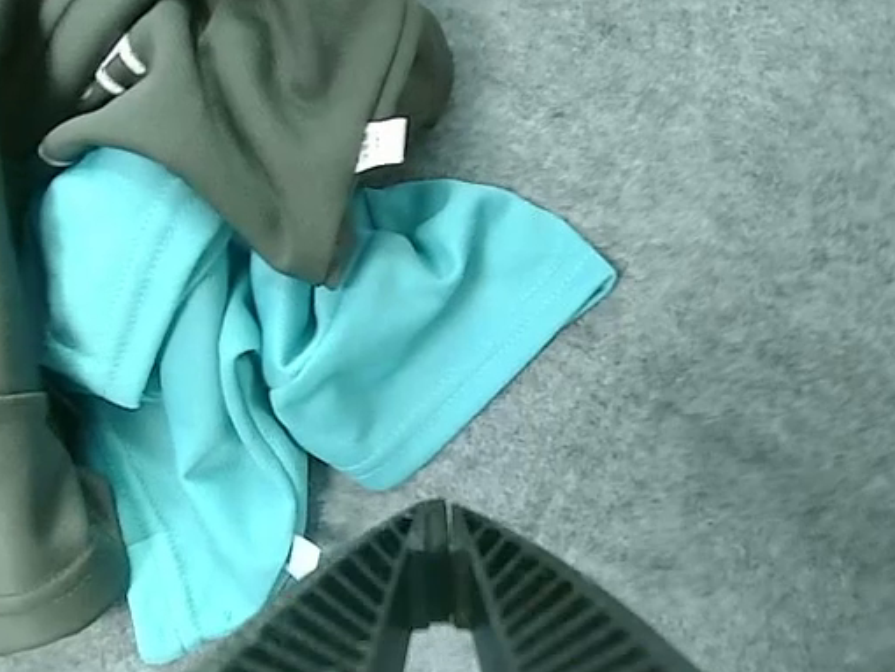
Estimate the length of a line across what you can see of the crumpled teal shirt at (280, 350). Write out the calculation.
Physical span ≈ 12.7 cm
Endpoints: (106, 151), (396, 483)
Apparent span = √((396 − 106)² + (483 − 151)²) = 441 px
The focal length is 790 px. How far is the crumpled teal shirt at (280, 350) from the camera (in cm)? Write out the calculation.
Distance from the camera = focal length × physical span / apparent span = 790 × 12.7 / 441 = 22.8 cm
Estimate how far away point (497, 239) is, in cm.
26.3
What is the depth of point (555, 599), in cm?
10.5
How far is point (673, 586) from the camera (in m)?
0.26
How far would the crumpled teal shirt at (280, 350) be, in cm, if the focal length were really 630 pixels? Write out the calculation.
Distance from the camera = focal length × physical span / apparent span = 630 × 12.7 / 441 = 18.1 cm
